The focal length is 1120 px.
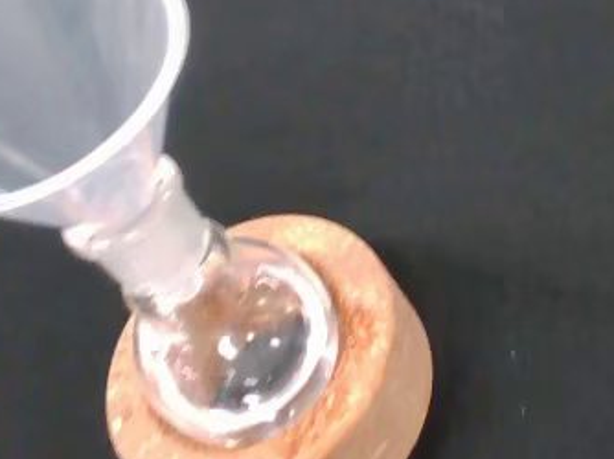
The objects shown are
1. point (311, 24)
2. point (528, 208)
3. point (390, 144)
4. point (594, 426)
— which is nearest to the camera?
point (594, 426)

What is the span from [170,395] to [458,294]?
0.082 m

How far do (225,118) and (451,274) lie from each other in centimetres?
11.3

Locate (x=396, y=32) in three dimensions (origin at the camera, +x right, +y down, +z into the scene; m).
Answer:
(0.030, -0.066, 0.373)

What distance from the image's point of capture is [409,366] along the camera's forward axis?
0.918 ft

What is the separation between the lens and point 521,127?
0.326 meters

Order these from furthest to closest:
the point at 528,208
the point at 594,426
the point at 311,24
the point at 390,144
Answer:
the point at 311,24 > the point at 390,144 > the point at 528,208 > the point at 594,426

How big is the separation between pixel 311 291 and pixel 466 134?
0.085 m

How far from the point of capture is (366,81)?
14.36 inches

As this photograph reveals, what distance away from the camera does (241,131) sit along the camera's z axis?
0.376 m

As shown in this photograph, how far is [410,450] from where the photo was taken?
0.283 meters

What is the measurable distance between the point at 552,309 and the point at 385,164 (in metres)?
0.078

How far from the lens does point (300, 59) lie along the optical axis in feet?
1.261

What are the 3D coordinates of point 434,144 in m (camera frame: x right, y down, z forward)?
(0.039, -0.026, 0.337)

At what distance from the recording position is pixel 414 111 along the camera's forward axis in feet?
1.143

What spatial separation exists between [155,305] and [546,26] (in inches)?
6.31

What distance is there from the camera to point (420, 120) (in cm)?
34.5

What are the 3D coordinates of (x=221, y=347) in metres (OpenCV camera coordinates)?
(-0.020, 0.028, 0.268)

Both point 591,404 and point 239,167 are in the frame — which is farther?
point 239,167

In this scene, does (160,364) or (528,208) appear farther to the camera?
(528,208)

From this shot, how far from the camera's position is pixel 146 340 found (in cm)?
27.4

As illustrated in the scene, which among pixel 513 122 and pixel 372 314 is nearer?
pixel 372 314

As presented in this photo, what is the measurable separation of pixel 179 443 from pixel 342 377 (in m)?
0.042
